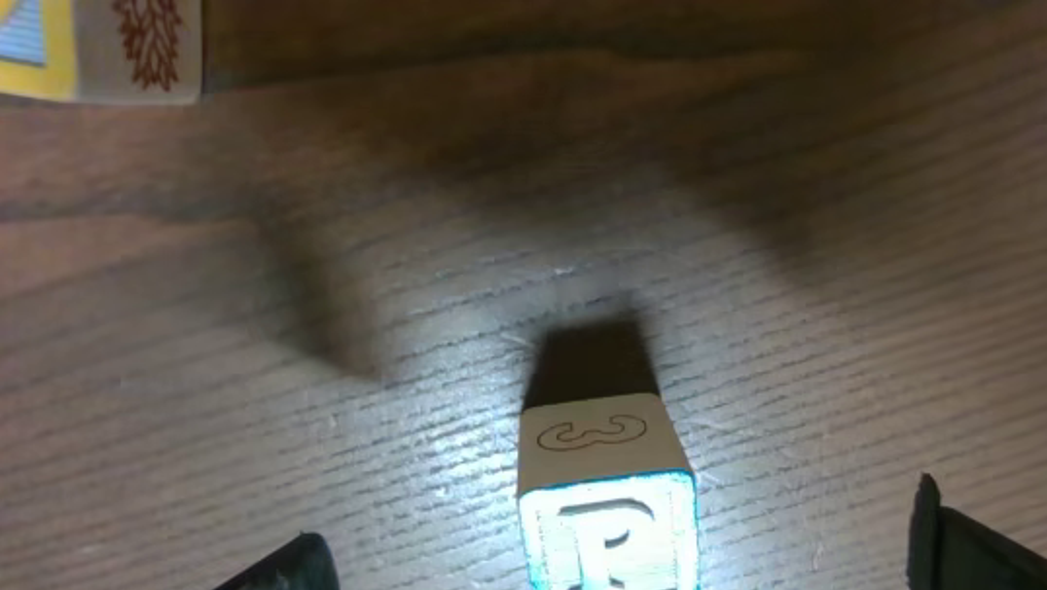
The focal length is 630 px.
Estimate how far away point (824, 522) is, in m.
0.149
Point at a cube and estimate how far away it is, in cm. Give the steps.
Location: (608, 485)
Edge pixels: (522, 521), (696, 497)
Span in pixels = √((696 − 522)² + (521 − 497)²) = 176 px
True span ≈ 3.0 cm
Distance from the camera = focal length × true span ÷ span in pixels = 630 × 3.0 ÷ 176 = 10.7 cm
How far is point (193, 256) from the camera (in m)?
0.113
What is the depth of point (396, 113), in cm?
10.8
